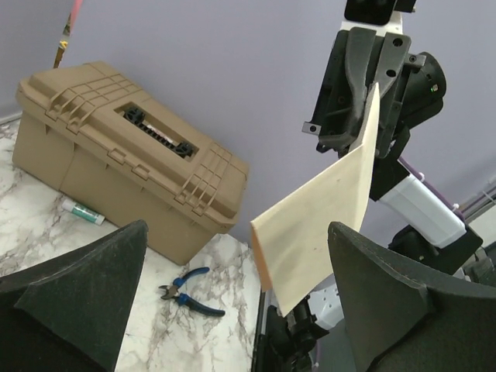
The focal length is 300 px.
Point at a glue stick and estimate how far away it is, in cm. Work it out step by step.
Pixel: (78, 209)
Endpoints: (63, 202), (102, 221)
Span in pixels = sqrt((102 - 63)^2 + (221 - 202)^2) = 43 px
Actual span: about 8.5 cm
Depth = focal length * actual span / span in pixels = 300 * 8.5 / 43 = 59.3 cm
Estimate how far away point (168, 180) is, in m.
0.560
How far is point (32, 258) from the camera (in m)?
0.502
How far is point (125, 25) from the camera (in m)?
0.686
